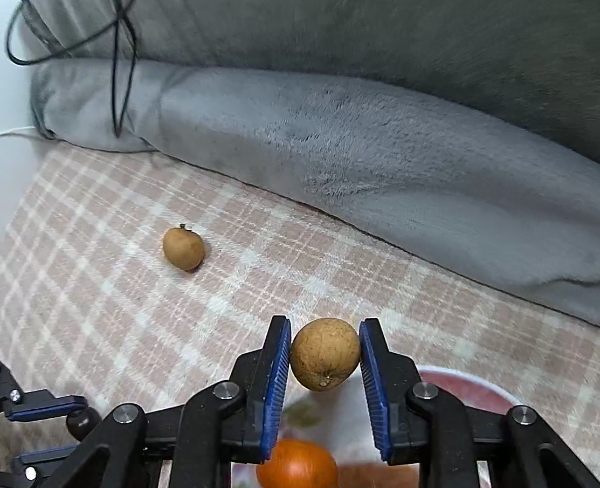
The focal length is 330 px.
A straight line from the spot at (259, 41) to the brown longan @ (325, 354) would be eighteen centimetres long.
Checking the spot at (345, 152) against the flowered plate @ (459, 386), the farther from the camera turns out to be the spot at (345, 152).
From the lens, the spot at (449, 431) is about six centimetres away.
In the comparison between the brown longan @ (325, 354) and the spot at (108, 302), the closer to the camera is the brown longan @ (325, 354).
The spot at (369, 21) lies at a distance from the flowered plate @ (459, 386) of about eighteen centimetres.
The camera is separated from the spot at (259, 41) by eighteen centimetres.
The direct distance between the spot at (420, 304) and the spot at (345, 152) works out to ten centimetres.
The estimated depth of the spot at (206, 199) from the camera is twenty-five centimetres.
